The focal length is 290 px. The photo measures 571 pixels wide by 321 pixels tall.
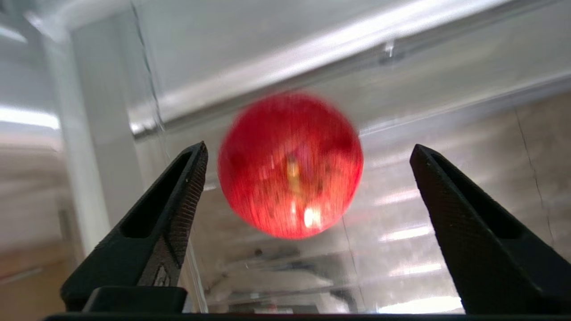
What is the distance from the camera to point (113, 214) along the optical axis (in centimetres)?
20.3
